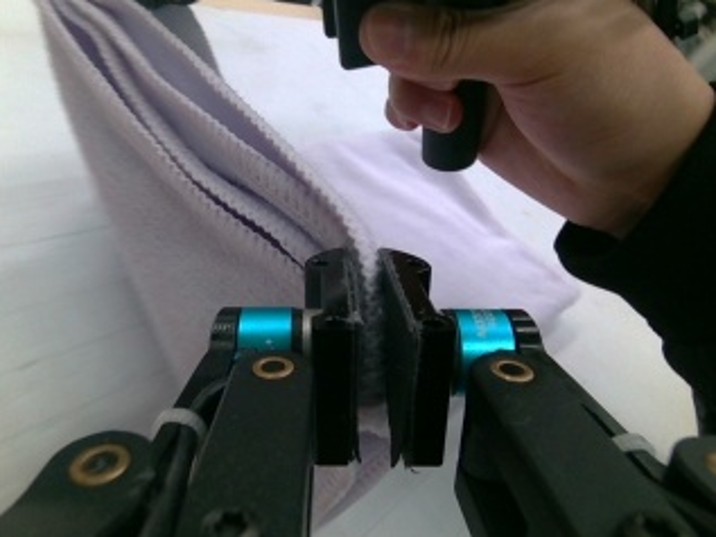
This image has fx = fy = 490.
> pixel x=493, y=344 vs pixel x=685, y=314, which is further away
pixel x=685, y=314
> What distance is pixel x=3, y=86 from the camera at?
25.0 centimetres
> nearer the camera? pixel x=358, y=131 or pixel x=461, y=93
pixel x=461, y=93
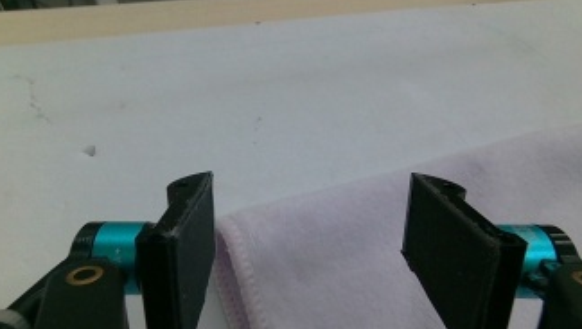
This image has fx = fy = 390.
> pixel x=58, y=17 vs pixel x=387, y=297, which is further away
pixel x=58, y=17
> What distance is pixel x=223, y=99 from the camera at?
21.4 centimetres
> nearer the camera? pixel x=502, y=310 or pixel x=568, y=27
pixel x=502, y=310
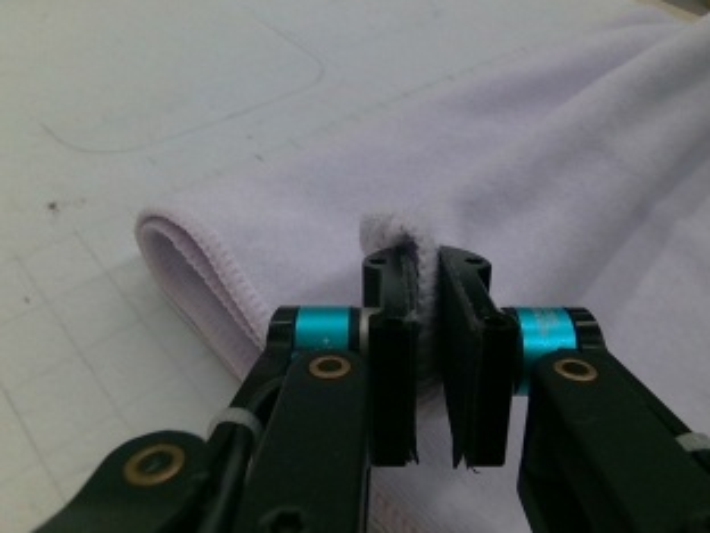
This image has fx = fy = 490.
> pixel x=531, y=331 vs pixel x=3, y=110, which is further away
pixel x=3, y=110
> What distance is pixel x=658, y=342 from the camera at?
17.6 centimetres
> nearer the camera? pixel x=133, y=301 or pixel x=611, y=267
pixel x=133, y=301
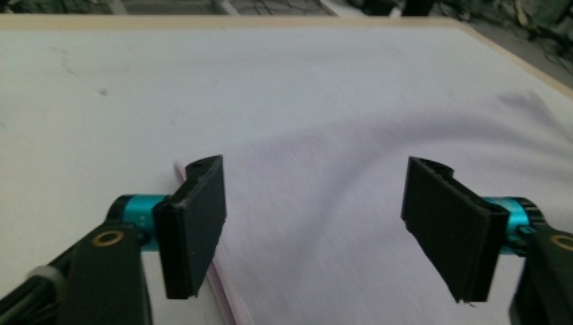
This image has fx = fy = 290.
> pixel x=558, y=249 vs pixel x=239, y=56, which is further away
pixel x=239, y=56
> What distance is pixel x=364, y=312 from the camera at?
14.2 centimetres
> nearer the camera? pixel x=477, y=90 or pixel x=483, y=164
pixel x=483, y=164
